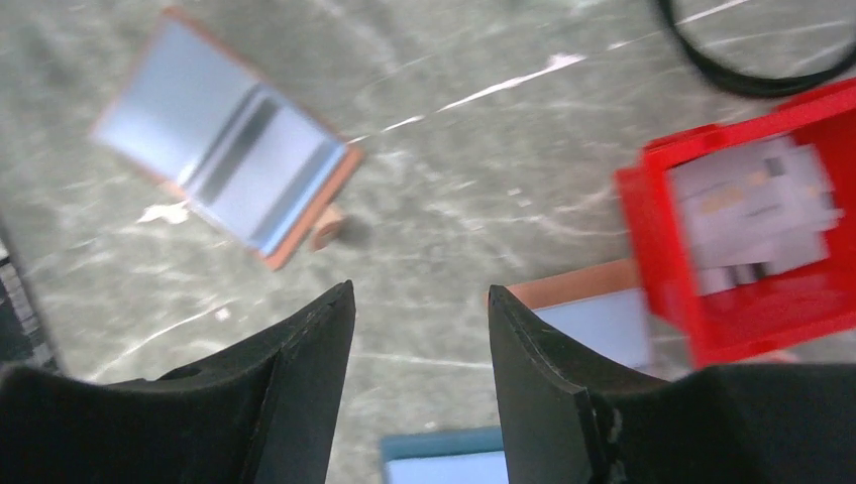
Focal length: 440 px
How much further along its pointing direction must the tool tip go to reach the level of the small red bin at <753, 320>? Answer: Estimated 0.044 metres.
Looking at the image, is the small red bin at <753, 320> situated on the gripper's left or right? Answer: Pretty sure it's right.
